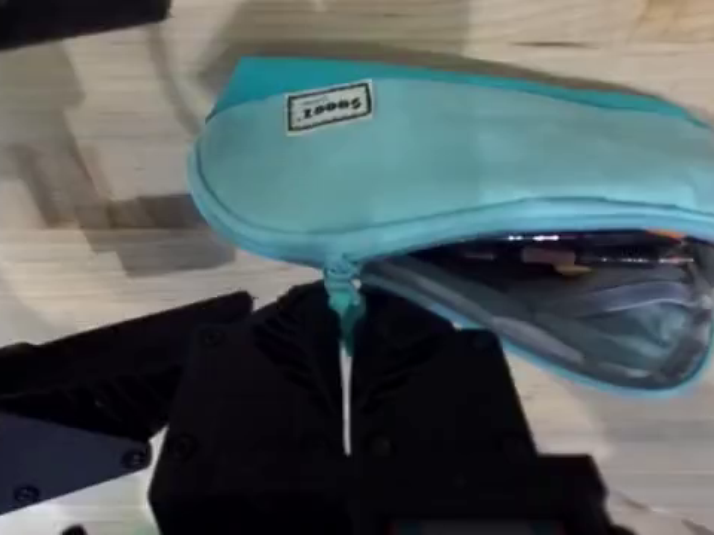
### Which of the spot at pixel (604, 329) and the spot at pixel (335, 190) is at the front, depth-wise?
The spot at pixel (335, 190)

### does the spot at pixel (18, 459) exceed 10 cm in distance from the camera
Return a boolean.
True

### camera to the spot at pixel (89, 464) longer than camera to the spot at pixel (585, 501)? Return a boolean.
True

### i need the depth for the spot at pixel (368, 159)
20.4 cm

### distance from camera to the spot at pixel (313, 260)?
19.5 cm

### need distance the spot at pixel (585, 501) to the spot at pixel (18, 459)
16.9 cm

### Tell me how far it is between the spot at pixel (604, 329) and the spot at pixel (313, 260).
13.2 cm

